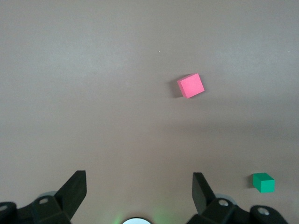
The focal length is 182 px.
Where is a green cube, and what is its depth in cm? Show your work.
Position in the image: (264, 182)
Edges: (263, 172), (263, 192)
Apparent span = 192 − 172 = 20 px
Real span ≈ 7.2 cm
Distance = focal length × real span ÷ apparent span = 182 × 7.2 ÷ 20 = 65.5 cm
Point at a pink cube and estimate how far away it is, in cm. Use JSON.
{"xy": [190, 85], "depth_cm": 56.5}
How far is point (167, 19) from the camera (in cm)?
57.3
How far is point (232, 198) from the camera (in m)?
0.708
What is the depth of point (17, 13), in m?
0.560
